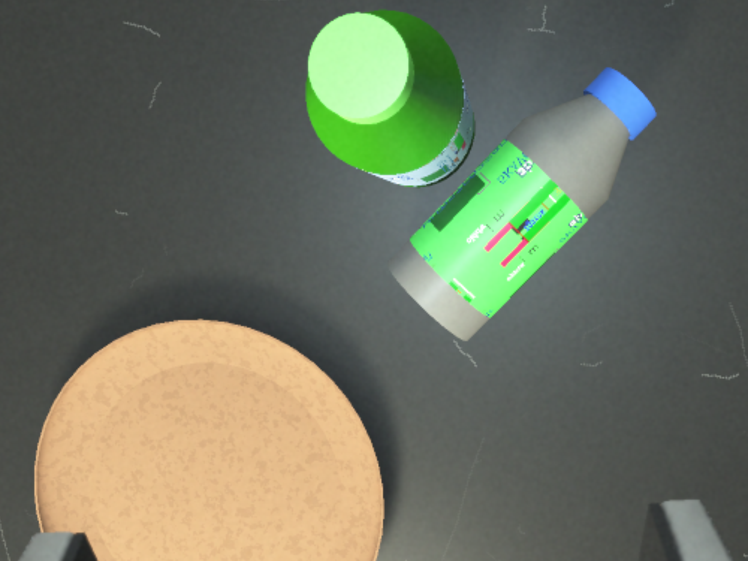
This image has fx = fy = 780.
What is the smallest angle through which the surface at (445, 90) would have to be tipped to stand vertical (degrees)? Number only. 27
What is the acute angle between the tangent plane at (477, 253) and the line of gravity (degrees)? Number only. 87
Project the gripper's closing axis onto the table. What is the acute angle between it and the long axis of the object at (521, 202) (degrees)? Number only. 43
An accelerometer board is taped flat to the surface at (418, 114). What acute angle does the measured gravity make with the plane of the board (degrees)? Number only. 27
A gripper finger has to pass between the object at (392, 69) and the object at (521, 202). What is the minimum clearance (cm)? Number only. 0.8
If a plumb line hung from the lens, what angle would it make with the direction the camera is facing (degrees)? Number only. 11
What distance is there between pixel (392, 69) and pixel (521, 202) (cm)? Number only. 10.7
